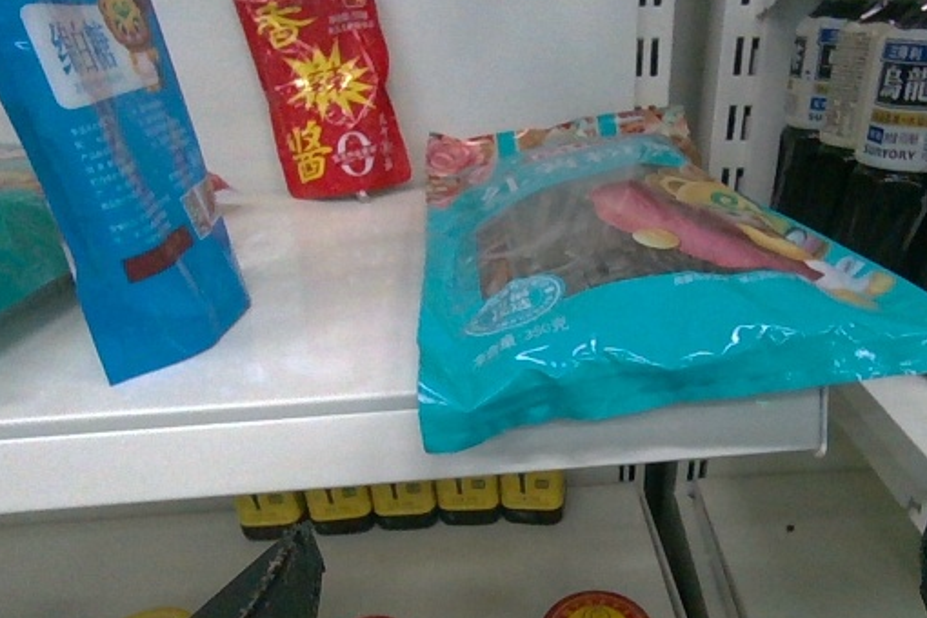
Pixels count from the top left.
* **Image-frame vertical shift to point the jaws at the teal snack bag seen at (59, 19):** Up.
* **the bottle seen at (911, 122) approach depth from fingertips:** 34.5 centimeters.
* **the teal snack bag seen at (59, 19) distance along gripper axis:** 21.8 centimeters.
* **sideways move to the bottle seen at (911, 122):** 19.4 centimeters right.
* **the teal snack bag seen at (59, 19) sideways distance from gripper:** 18.1 centimeters left.
